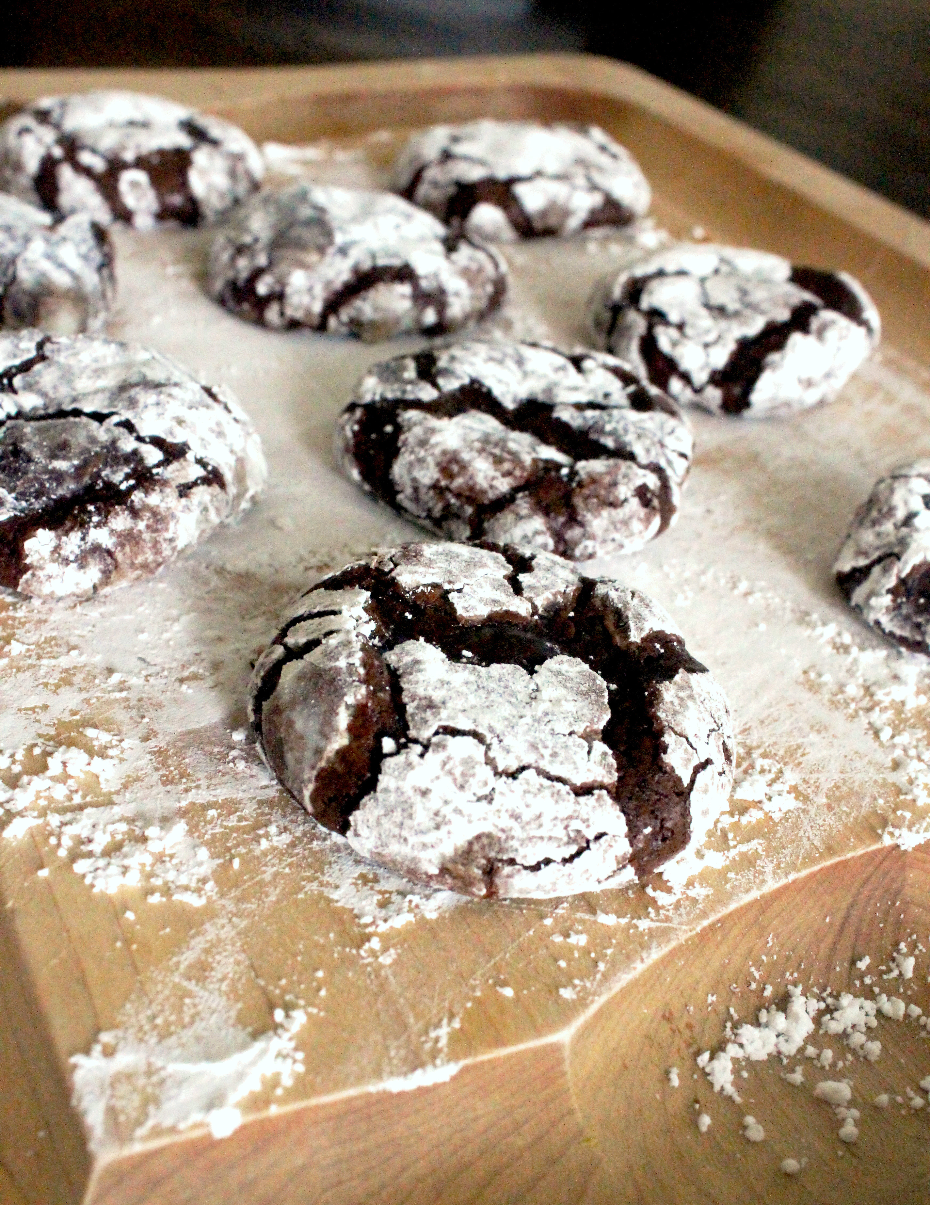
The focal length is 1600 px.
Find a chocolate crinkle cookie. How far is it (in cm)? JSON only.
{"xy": [493, 721], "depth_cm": 20.6}
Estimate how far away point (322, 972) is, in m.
0.20
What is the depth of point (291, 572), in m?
0.25
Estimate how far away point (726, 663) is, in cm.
25.0
